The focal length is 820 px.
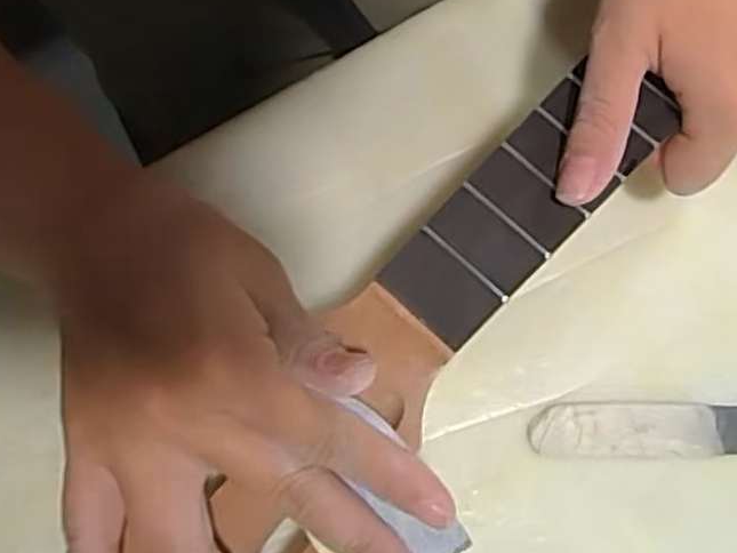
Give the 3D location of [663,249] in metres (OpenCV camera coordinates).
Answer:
(0.117, -0.011, 0.317)

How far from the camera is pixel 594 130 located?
0.818 ft

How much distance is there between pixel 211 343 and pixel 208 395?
0.58 inches

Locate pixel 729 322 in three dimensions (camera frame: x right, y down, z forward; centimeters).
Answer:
(13.9, 1.8, 30.7)

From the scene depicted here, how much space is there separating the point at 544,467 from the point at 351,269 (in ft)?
0.344

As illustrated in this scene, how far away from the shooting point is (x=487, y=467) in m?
0.293

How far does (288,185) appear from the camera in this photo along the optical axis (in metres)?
0.339

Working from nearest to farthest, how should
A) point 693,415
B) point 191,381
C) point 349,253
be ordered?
point 191,381 < point 693,415 < point 349,253

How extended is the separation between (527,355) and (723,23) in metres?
0.135

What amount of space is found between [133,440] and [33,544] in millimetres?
83

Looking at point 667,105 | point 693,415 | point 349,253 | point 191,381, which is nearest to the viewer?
point 191,381

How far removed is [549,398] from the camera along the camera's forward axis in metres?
0.301

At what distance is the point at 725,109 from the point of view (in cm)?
24.7

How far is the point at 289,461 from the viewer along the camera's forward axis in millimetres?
244

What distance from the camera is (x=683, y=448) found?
11.46 inches

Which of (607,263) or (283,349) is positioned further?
(607,263)

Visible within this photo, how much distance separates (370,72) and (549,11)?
0.277ft

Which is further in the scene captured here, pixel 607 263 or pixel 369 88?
pixel 369 88

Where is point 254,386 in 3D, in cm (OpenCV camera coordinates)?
(-3.2, 3.1, 23.7)

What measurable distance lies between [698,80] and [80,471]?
0.735 ft

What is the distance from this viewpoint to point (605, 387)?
0.300 meters

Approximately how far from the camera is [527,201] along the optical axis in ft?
0.849

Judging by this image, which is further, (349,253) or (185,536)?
(349,253)
